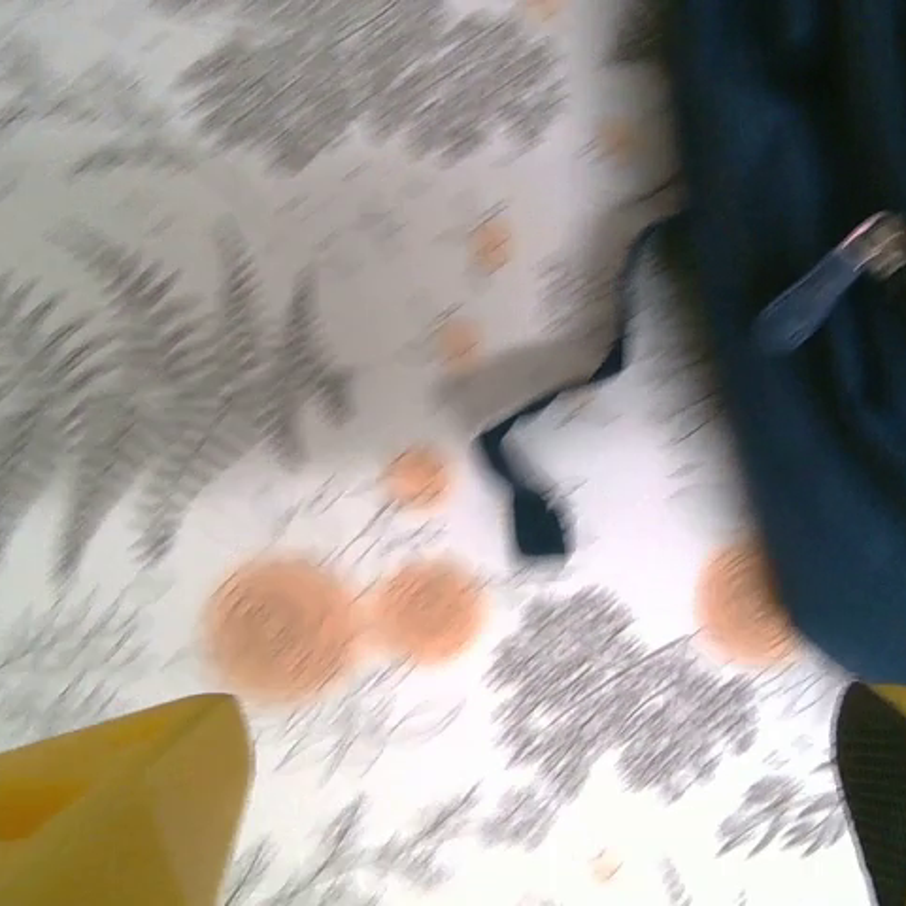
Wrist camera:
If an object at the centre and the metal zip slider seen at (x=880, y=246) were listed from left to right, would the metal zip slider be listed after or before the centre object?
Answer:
After
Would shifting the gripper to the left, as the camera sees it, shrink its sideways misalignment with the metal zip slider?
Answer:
No
